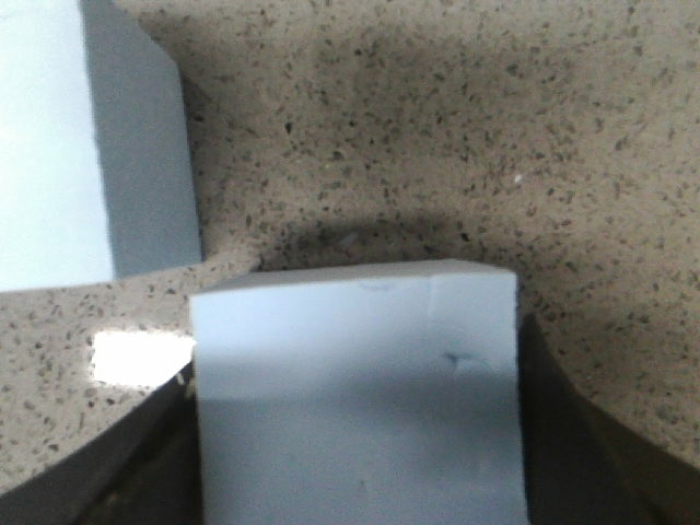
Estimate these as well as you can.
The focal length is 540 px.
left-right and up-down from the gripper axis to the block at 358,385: left by 1 mm, then up by 12 mm
